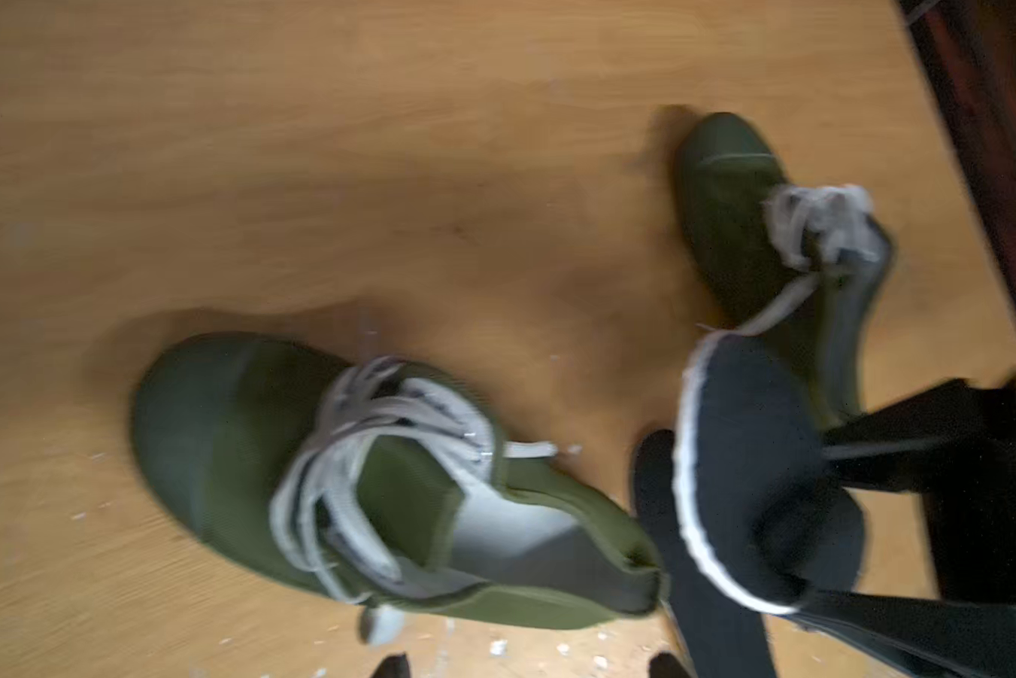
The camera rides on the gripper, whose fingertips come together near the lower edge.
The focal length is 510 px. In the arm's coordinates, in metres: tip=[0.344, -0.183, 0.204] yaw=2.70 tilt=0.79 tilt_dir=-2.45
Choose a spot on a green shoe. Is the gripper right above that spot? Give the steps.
Green shoe: pixel (790, 248)
Going straight down, the gripper lands at: (404, 593)
Offset right in the image ≈ 0.223 m
Offset up in the image ≈ 0.173 m
Image right, in the arm's axes = (cos(yaw), sin(yaw)) = (cos(2.70), sin(2.70)) = (-0.904, 0.427)
Image up, in the arm's axes = (-sin(yaw), cos(yaw)) = (-0.427, -0.904)
Move = offset right × image right + offset up × image up = 0.223 × (-0.904, 0.427) + 0.173 × (-0.427, -0.904) = (-0.275, -0.061) m
Goal = tip + move = (0.344, -0.183) + (-0.275, -0.061) = (0.069, -0.244) m
Distance to move = √((-0.275)² + (-0.061)²) = 0.282 m
Lined up (within 0.02 m)? 0.282 ≥ 0.02, so no
